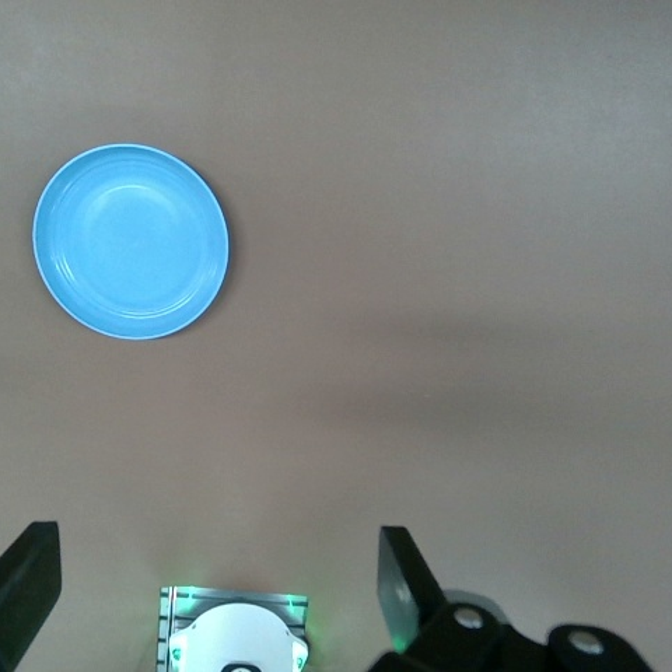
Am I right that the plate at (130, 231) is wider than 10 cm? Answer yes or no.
Yes
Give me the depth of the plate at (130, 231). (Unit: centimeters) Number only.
56.5
